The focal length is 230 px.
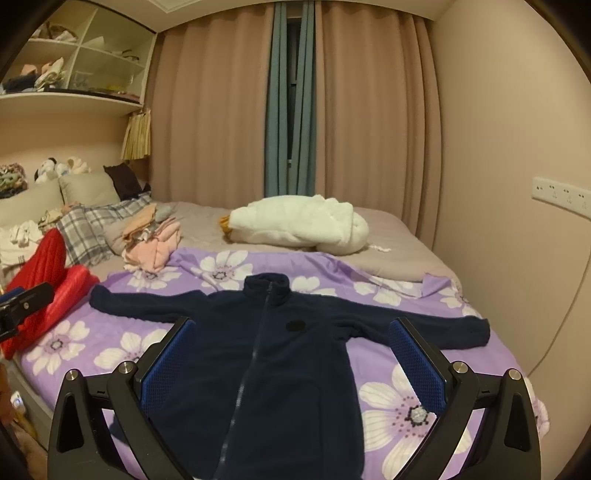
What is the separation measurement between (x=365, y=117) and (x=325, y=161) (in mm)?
431

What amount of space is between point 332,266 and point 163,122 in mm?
1734

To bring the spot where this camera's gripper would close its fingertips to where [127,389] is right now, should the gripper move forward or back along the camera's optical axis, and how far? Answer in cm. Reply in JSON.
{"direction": "back", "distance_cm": 7.8}

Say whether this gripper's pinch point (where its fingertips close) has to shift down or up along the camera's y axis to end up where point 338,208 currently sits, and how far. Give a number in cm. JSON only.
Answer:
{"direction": "up", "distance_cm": 21.0}

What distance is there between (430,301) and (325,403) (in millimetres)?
476

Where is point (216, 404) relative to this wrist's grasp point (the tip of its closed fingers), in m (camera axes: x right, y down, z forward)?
(-0.134, 0.219, 0.176)

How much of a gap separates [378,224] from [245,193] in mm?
948

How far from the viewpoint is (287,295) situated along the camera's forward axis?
2.114 feet

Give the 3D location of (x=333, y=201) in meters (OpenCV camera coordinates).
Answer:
(0.152, -0.207, 0.880)

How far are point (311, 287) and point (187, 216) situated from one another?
1032 millimetres

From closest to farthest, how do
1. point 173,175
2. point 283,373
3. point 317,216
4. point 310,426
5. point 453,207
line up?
point 310,426 < point 283,373 < point 317,216 < point 453,207 < point 173,175

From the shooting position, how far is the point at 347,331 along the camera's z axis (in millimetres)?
502

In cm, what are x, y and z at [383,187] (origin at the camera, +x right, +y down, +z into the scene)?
(60.5, -45.2, 143.4)

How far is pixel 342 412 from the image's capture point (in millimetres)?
305

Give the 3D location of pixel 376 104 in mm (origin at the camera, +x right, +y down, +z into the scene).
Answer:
(551, -1012, 1232)

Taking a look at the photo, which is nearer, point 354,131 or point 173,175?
point 354,131

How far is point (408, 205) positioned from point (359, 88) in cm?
90.8

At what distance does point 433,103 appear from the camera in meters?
1.154

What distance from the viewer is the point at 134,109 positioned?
4.064 ft

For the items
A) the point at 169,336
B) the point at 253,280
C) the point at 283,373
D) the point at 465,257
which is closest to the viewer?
the point at 169,336

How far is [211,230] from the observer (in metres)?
1.111

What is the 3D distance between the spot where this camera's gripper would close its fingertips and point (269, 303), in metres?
0.503

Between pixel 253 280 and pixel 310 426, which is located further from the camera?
pixel 253 280

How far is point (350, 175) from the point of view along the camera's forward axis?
143.8cm

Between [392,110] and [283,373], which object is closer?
[283,373]

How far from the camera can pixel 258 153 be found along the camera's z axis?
1458mm

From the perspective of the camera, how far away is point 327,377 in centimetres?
37.5
